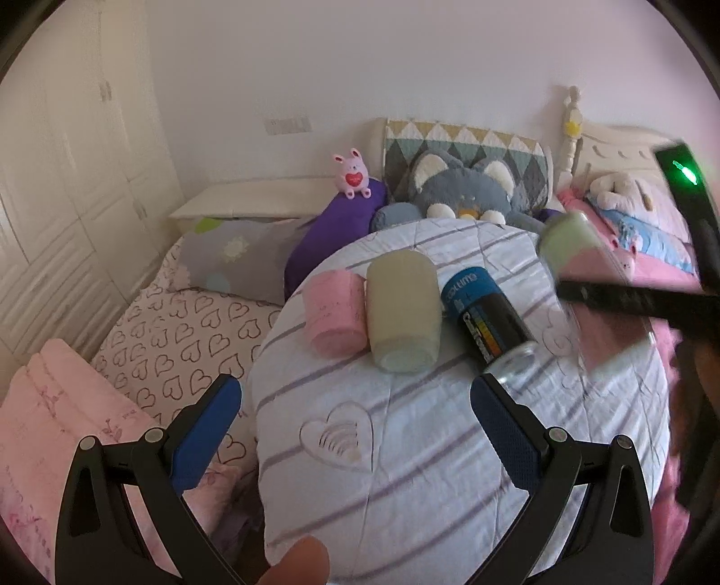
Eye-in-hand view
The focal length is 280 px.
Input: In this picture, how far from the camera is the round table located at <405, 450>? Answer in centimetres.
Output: 20.1
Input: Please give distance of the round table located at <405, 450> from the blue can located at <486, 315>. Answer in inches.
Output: 5.5
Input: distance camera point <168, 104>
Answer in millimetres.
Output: 1131
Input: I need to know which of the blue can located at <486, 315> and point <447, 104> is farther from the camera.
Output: point <447, 104>
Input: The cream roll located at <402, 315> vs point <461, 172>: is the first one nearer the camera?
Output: yes
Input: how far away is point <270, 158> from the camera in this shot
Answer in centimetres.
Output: 130.9
